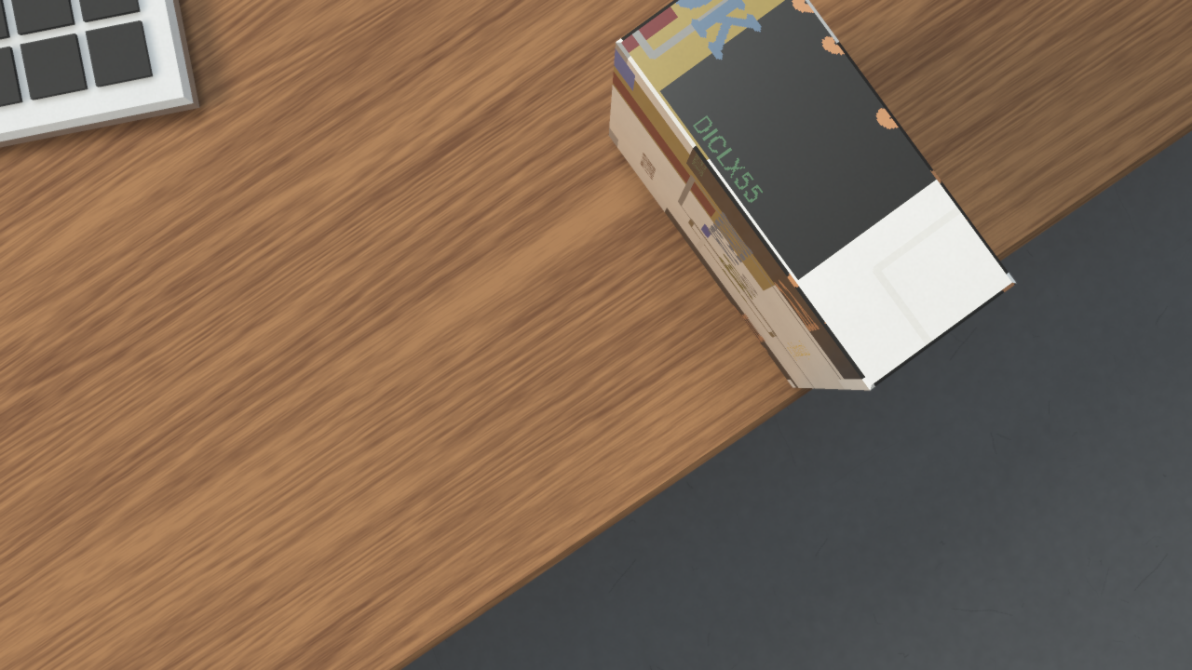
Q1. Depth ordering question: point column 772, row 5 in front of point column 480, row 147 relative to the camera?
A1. Yes

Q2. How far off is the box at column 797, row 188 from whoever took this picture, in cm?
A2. Around 44.6 cm.

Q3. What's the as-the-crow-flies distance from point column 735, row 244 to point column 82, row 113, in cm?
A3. My estimate is 21.4 cm.

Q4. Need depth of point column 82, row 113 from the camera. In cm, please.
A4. That's 60.5 cm.

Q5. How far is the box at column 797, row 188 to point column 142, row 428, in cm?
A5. I'd say 25.1 cm.

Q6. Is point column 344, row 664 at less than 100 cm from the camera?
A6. Yes

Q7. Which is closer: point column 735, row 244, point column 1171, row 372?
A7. Closer: point column 735, row 244

